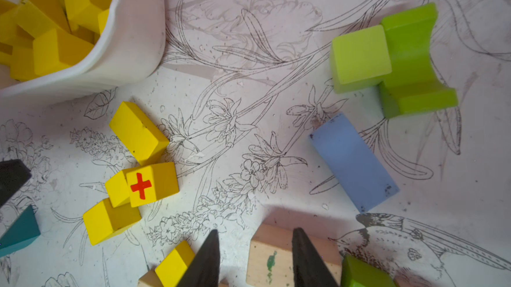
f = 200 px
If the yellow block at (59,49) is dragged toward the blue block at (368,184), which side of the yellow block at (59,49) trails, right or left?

left

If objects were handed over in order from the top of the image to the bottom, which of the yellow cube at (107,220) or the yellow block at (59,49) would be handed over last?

the yellow cube

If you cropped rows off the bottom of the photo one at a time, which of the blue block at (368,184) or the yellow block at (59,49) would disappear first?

the blue block

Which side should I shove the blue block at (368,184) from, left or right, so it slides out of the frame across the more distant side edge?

right

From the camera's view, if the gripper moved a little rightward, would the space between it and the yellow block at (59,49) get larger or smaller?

larger

